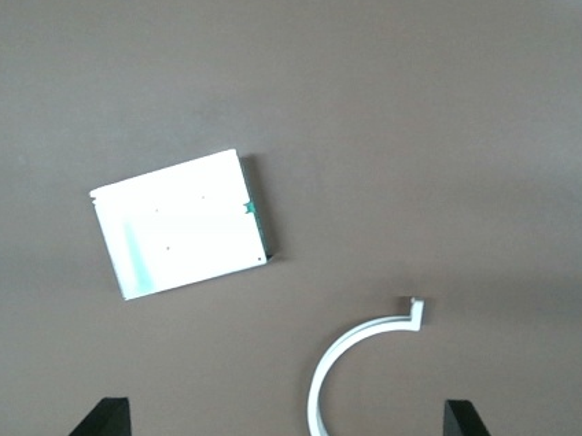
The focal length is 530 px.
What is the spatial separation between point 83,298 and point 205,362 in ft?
0.431

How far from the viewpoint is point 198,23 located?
0.475m

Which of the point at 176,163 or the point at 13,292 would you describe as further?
the point at 13,292

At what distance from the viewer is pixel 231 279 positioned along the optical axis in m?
0.491

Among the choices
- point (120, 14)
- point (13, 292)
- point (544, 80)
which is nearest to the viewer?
point (544, 80)

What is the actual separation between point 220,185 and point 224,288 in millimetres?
103

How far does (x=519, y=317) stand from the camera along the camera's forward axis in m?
0.457

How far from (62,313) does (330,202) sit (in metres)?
0.277

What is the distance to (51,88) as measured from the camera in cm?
49.8

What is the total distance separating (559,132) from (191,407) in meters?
0.416

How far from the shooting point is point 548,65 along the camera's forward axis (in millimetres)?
437

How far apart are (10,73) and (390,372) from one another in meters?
0.443

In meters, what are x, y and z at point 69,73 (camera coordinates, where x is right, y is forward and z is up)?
(-0.201, 0.494, 0.131)

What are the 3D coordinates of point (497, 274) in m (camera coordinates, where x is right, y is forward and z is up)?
(0.182, 0.457, -0.050)

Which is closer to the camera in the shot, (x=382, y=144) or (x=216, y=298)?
(x=382, y=144)

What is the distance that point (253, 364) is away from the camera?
0.495 metres

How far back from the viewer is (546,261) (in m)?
0.450

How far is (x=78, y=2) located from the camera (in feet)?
1.600

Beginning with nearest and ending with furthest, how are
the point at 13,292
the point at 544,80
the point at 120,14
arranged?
the point at 544,80
the point at 120,14
the point at 13,292

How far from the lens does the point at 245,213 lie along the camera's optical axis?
44.5 centimetres

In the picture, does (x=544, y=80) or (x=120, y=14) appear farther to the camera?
(x=120, y=14)

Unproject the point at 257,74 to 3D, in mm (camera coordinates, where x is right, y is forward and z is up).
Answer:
(-29, 471, 126)

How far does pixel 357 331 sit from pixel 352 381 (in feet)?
0.174
